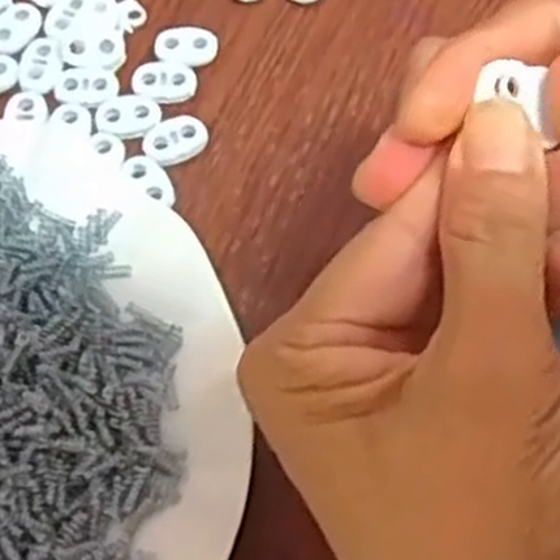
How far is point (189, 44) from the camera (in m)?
0.34
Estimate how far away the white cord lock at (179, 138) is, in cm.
32.3
